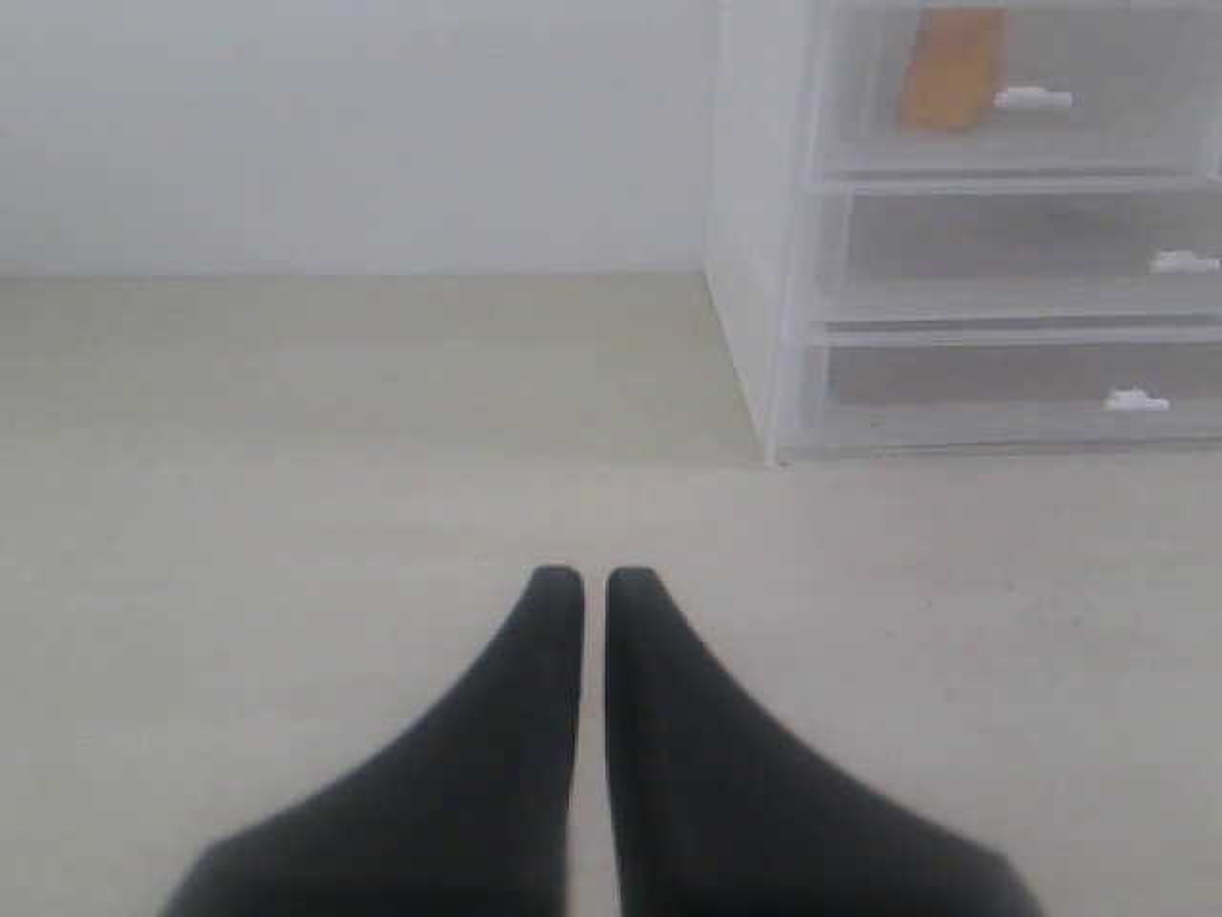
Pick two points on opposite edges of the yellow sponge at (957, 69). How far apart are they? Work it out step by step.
Actual size ≈ 3.8 cm
Edges: (910, 66), (1000, 73)
Apparent size = √((1000 − 910)² + (73 − 66)²) = 90 px
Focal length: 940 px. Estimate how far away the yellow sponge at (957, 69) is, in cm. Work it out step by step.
Depth = focal length × actual size / apparent size = 940 × 3.8 / 90 = 39.7 cm
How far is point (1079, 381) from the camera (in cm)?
47.3
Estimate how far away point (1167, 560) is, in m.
0.427
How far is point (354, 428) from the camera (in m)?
0.528
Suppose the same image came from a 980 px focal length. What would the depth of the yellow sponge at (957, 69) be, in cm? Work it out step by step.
Depth = focal length × actual size / apparent size = 980 × 3.8 / 90 = 41.4 cm
